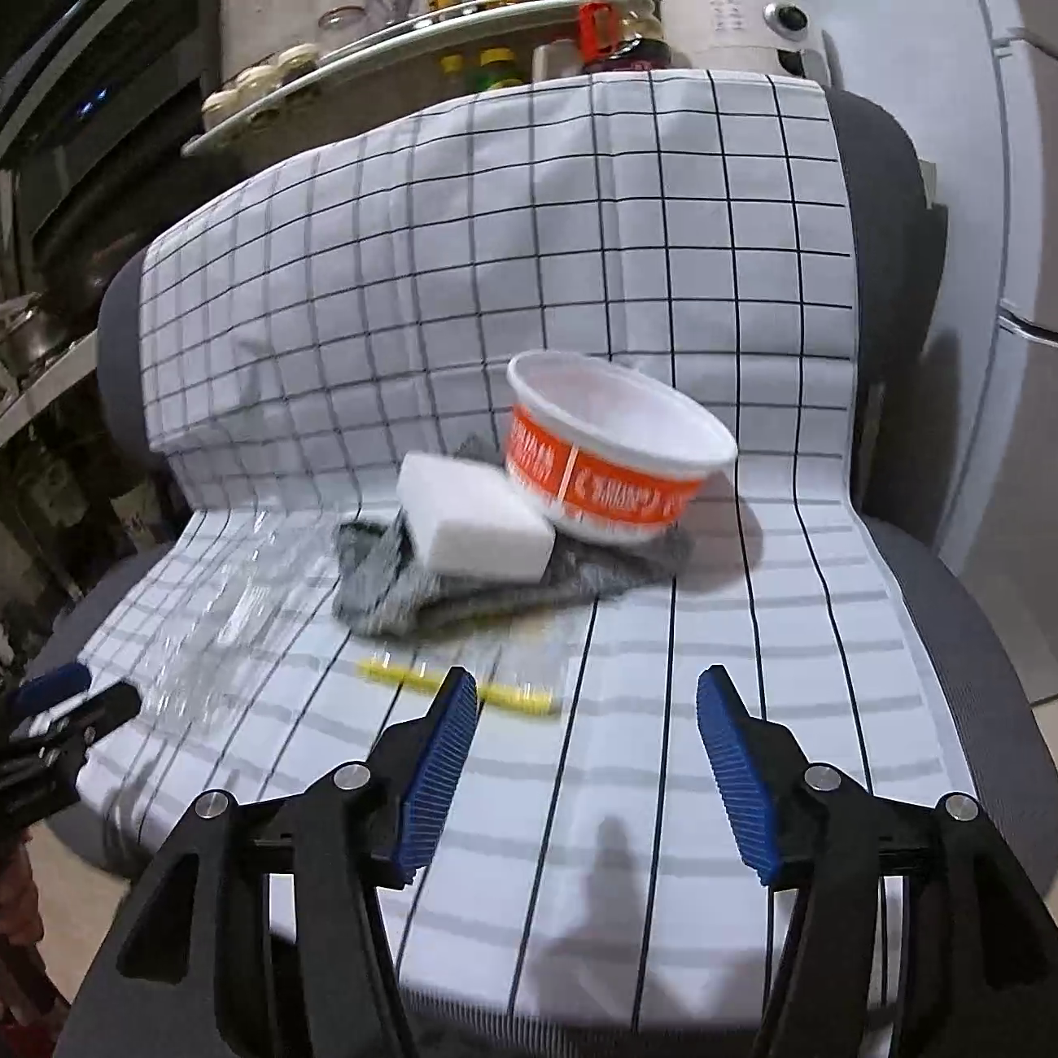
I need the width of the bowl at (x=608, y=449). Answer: Approximately 0.110 m.
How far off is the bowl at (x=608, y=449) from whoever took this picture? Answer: Approximately 0.240 m.
